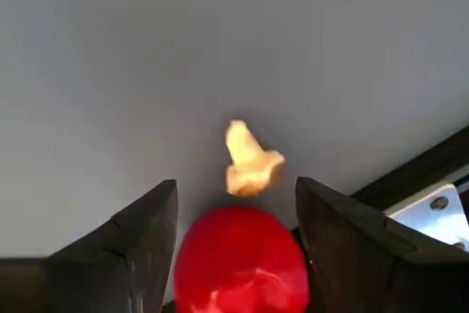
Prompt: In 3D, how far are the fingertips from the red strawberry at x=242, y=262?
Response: 35 millimeters

